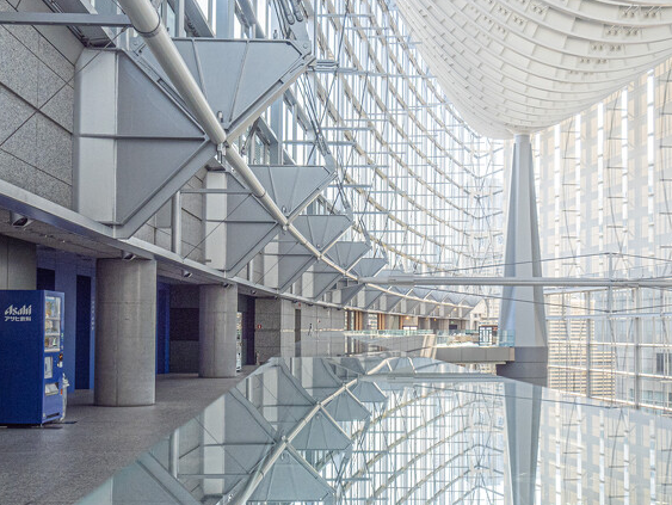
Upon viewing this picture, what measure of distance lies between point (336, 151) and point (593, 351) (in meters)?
14.0

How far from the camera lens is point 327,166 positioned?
2083 cm

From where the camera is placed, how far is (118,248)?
13.4m

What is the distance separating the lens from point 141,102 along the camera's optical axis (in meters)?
12.5

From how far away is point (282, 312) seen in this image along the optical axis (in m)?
29.4

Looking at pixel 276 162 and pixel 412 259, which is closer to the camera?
pixel 276 162

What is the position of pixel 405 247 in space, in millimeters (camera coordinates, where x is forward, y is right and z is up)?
(57022, 4860, 305)

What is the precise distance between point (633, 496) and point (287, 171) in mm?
15157

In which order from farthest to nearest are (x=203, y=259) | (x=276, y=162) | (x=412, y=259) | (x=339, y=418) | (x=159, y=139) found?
(x=412, y=259) → (x=276, y=162) → (x=203, y=259) → (x=159, y=139) → (x=339, y=418)

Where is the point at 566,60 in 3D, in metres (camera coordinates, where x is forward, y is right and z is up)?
(28.51, 8.09, 6.74)

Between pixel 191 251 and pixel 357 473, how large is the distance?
1271 cm

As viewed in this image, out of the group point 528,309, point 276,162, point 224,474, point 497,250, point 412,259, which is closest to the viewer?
point 224,474

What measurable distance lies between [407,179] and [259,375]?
4016 centimetres

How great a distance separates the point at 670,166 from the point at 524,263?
7.27 m

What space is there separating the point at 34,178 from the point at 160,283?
13.6 meters

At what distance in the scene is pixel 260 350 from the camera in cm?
2869

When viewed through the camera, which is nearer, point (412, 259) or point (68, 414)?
point (68, 414)

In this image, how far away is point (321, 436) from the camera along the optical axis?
8.21 metres

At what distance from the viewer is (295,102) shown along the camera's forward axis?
2701 cm

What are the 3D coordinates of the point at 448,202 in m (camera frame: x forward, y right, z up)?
(68.10, 9.38, 4.14)

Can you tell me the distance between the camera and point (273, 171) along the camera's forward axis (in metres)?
19.8

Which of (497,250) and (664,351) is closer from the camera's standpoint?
(664,351)

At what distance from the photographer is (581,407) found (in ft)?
37.0
